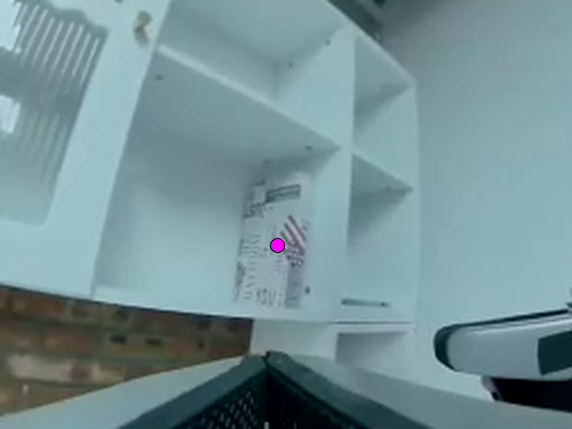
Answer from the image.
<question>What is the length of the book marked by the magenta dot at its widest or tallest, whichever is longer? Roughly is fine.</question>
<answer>Approx. 257 millimetres.</answer>
